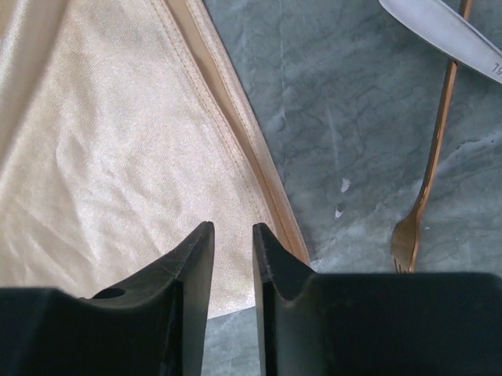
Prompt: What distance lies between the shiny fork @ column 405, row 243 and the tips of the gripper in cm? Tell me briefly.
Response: Close to 8.3 cm.

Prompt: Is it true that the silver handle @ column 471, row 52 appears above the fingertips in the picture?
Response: Yes.

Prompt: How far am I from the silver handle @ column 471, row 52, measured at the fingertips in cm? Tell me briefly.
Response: 11.6 cm, roughly.

